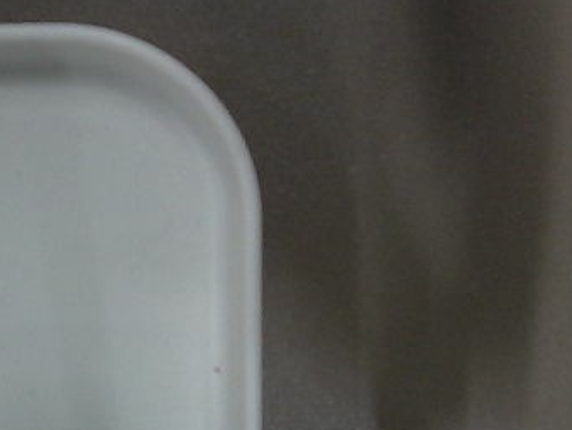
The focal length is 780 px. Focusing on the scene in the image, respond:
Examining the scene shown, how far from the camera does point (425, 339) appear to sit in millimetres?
164

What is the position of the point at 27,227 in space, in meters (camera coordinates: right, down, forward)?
(-0.050, 0.003, 0.148)

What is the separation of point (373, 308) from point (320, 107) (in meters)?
0.042

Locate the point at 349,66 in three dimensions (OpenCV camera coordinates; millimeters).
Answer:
(12, -29, 152)

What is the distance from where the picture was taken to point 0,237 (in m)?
0.148

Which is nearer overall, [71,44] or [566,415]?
[71,44]

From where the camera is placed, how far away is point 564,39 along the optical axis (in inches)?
6.19

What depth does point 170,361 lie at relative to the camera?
0.157 meters

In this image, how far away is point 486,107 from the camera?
0.517 ft

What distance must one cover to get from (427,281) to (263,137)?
0.146 feet

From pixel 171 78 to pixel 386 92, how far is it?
0.042 metres

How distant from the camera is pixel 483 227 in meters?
0.162

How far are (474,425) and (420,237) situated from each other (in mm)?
42

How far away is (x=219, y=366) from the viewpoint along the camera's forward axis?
0.519ft

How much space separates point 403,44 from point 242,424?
83 millimetres

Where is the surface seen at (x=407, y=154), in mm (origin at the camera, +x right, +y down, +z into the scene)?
(24, -12, 157)

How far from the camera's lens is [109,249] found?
151 mm

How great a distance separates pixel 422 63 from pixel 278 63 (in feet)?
0.092

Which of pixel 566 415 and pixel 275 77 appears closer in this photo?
pixel 275 77

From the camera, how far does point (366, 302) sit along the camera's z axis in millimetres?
161
